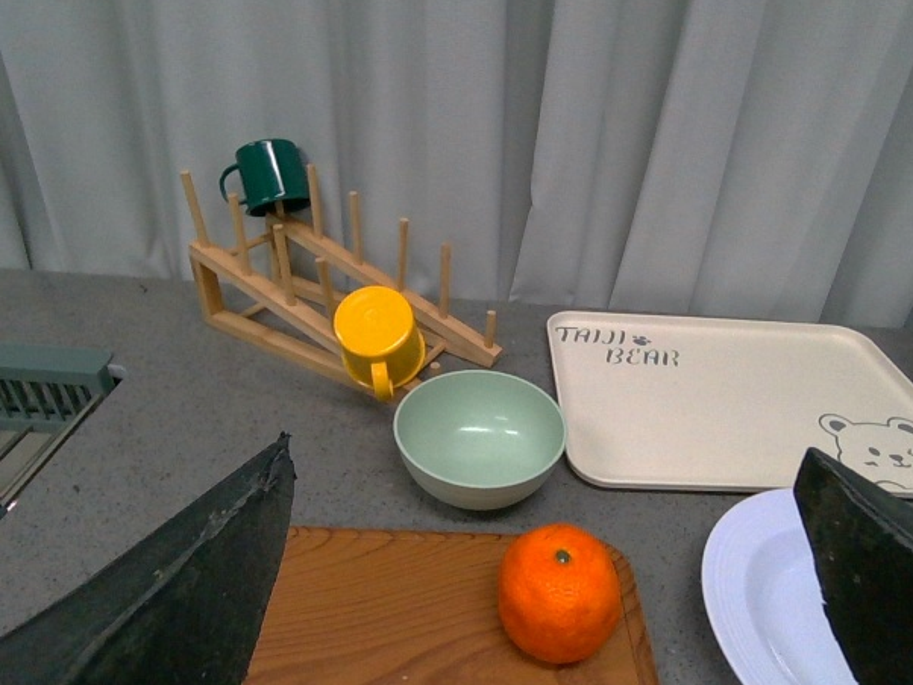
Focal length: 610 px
| end-effector offset to the orange | 0.032 m right, then 0.216 m down, then 0.146 m forward |
| end-effector offset to the wooden cutting board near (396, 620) | 0.066 m left, then 0.272 m down, then 0.169 m forward |
| lateral correction for the pale green bowl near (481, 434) | 0.012 m left |
| the pale green bowl depth value | 0.530 m |
